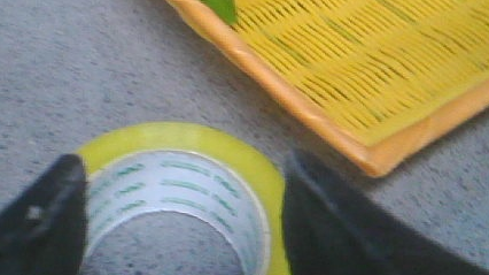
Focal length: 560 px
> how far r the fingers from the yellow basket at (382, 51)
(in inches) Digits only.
11.0
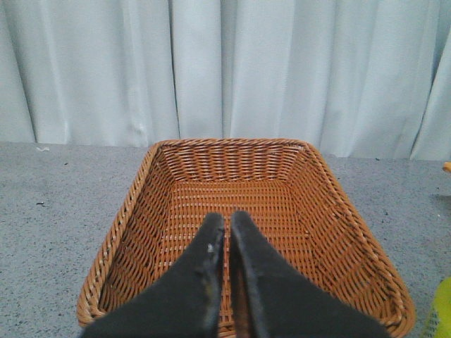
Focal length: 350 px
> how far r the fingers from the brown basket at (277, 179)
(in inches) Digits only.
16.5
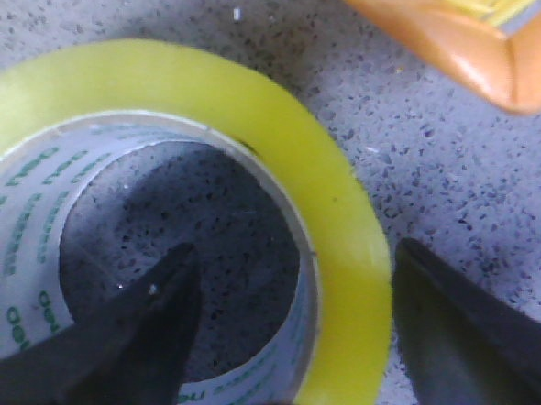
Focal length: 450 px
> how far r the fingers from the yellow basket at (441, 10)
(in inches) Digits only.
3.0
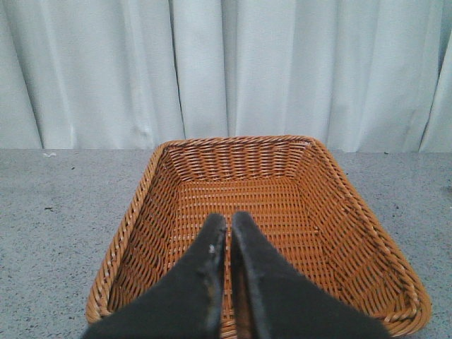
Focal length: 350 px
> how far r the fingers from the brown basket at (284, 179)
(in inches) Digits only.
16.1
